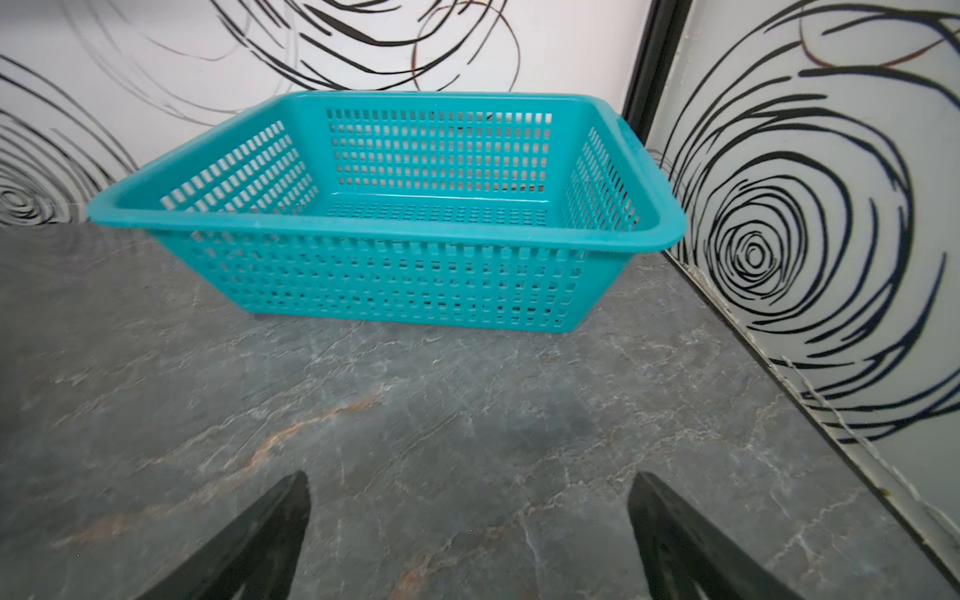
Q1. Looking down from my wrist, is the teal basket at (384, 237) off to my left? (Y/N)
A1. Y.

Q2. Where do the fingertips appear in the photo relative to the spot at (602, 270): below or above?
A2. Below.

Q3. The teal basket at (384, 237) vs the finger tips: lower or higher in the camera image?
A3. Higher.

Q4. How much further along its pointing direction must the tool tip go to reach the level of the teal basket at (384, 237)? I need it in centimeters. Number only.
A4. 11.1

